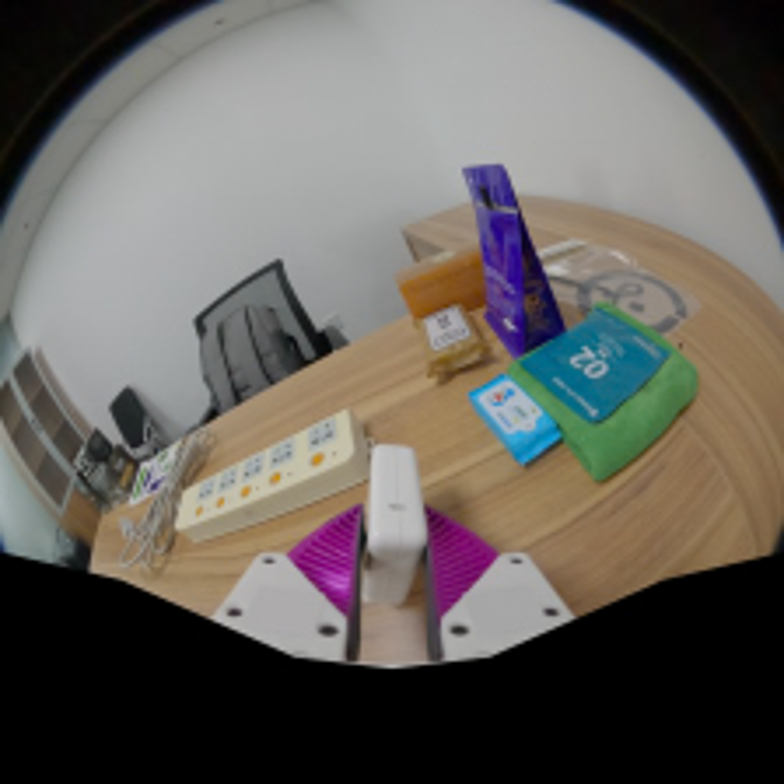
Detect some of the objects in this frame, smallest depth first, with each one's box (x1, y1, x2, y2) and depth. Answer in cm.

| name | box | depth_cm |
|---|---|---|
| green cloth | [508, 301, 700, 480] | 16.7 |
| blue tissue packet | [522, 308, 668, 424] | 20.9 |
| teal packet | [469, 374, 560, 466] | 23.2 |
| purple bag | [462, 164, 564, 357] | 25.6 |
| white power strip | [175, 410, 371, 542] | 26.0 |
| clear plastic bag | [539, 242, 700, 332] | 34.3 |
| orange box | [396, 245, 486, 318] | 37.3 |
| gray backpack | [200, 304, 304, 416] | 83.8 |
| black mesh office chair | [196, 259, 346, 424] | 85.7 |

